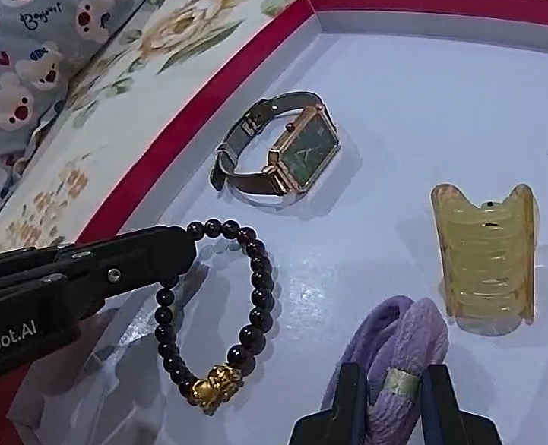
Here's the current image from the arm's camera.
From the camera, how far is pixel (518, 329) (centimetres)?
About 12.0 cm.
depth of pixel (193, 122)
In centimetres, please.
Its depth is about 23.8 cm.
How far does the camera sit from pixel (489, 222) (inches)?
Maybe 4.5 in.
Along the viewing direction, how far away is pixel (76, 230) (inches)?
It's about 12.8 in away.
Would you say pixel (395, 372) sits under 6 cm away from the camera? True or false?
False
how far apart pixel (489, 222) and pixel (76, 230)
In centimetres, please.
Estimated: 29.3 cm.
